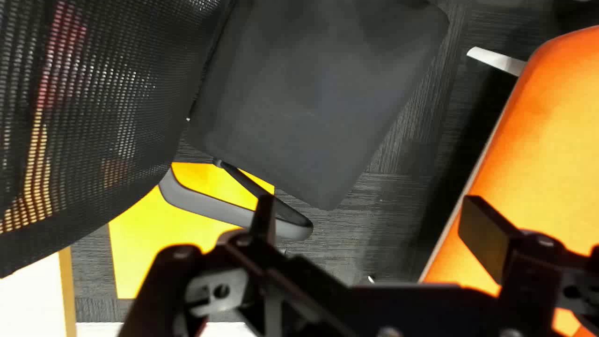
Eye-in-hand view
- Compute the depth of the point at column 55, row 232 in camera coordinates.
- approx. 13.0 inches
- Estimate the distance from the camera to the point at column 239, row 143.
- approx. 29.2 inches
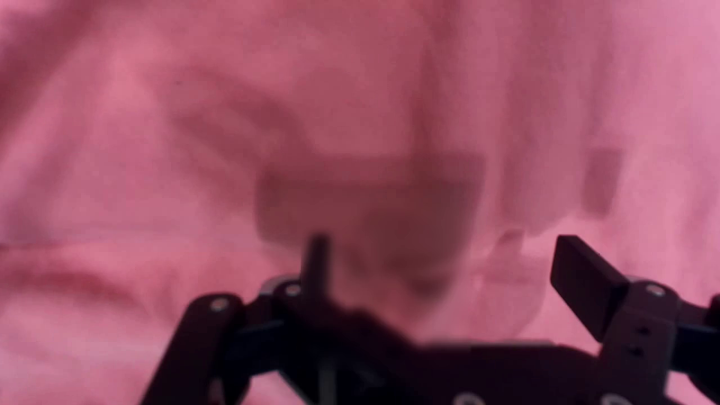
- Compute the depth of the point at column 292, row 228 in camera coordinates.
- approx. 7.5 inches
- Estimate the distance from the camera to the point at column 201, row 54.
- approx. 6.6 inches
